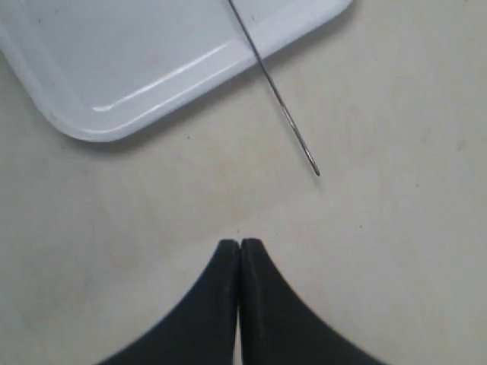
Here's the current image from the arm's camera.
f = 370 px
### The metal skewer sits on which side of the fingers, left or right?
Right

### What is the two-direction offset between the gripper axis and the tray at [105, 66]?
Left: 7.2 centimeters, up: 5.2 centimeters

### Along the hand's up/down axis, how far is the metal skewer from the gripper's pointing line?
Up: 0.8 centimeters

### Would the hand remain short of the metal skewer following a 6 centimeters forward move along its axis?
Yes

